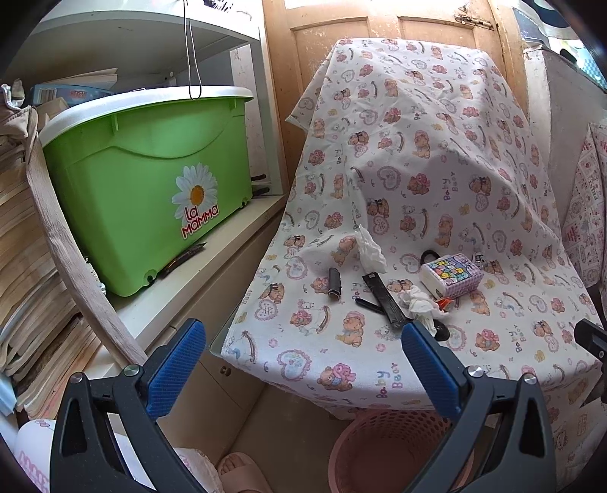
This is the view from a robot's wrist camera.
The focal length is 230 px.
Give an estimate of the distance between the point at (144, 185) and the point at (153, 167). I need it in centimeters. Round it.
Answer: ~3 cm
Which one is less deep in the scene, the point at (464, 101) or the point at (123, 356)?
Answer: the point at (123, 356)
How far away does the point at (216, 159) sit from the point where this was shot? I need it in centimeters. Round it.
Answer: ~38 cm
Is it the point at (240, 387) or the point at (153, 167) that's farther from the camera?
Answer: the point at (240, 387)
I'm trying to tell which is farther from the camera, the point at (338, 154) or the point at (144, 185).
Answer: the point at (338, 154)
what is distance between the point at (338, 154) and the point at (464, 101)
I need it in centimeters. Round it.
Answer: ~27 cm
